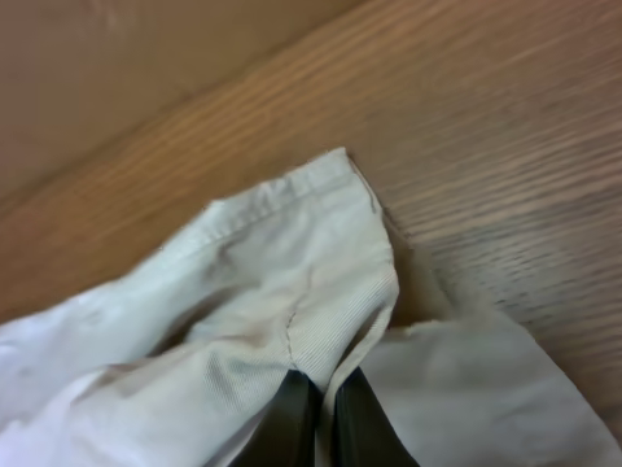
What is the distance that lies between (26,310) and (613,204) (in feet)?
1.29

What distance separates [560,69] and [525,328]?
0.436 feet

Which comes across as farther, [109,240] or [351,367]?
[109,240]

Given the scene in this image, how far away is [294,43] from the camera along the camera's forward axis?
284 mm

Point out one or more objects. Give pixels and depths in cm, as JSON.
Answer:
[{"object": "shorts", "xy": [289, 286], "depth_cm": 24.0}]

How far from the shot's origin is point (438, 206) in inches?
8.65

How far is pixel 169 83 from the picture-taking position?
303 mm

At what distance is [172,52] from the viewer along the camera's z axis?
11.06 inches

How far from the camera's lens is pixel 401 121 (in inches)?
9.43

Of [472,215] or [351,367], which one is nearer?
[351,367]

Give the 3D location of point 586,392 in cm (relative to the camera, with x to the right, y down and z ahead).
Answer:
(11.9, 6.8, 17.6)

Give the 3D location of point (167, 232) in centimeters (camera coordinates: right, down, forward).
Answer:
(-9.8, 0.0, 29.1)

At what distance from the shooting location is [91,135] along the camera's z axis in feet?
1.09

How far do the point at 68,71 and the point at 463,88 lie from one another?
248mm

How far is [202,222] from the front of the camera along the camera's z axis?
0.27 meters

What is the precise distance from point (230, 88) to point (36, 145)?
162 millimetres

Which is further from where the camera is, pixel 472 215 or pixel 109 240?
pixel 109 240

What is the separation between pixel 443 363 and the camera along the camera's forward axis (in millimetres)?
198
